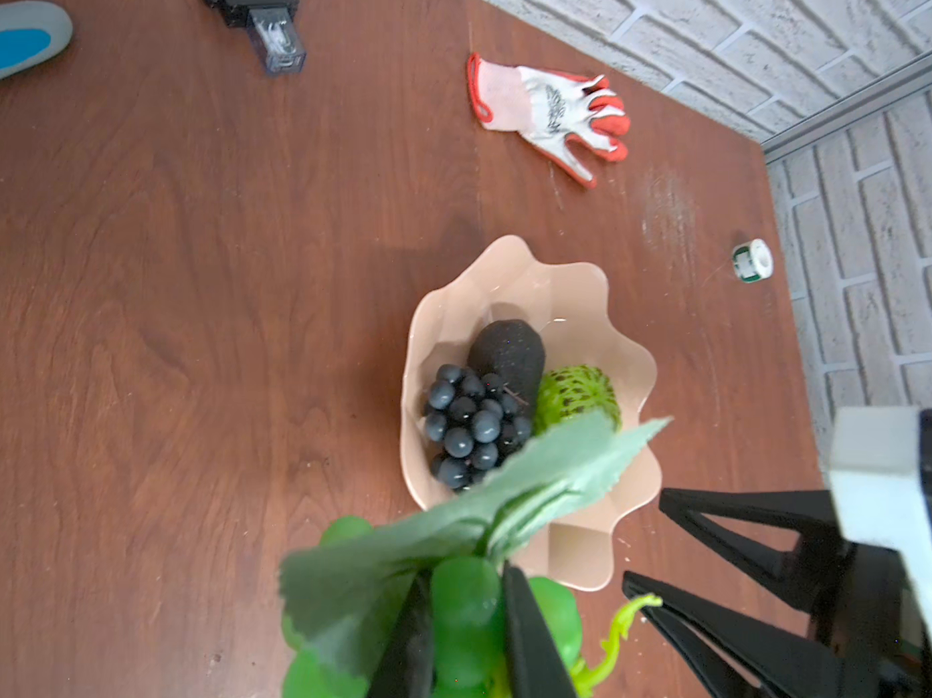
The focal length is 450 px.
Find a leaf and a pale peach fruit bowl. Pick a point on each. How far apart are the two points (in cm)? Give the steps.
Leaf: at (484, 514), depth ≈ 9.3 cm
Pale peach fruit bowl: at (506, 286), depth ≈ 37.9 cm
Difference in the image plane ≈ 7.2 cm
Depth difference = 37.9 − 9.3 = 28.6 cm
Straight-line distance = √(difference in the image plane² + depth difference²) = √(7.2² + 28.6²) = 29.5 cm
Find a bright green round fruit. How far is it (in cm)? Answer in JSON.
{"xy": [577, 389], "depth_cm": 35.5}
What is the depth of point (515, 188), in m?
0.459
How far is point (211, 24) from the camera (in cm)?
33.2
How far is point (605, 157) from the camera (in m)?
0.530
